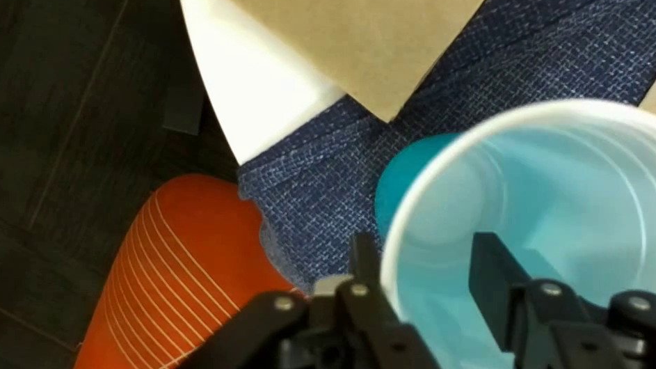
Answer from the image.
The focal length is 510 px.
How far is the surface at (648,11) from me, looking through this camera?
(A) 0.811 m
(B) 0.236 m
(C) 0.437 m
B
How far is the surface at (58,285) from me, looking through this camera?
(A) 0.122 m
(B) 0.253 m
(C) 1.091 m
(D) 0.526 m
C
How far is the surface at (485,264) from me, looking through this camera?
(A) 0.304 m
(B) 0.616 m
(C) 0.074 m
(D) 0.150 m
D
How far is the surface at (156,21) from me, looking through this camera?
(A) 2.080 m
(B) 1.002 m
B
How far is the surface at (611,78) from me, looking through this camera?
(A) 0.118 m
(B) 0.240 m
B
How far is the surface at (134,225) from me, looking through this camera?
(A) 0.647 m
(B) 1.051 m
A
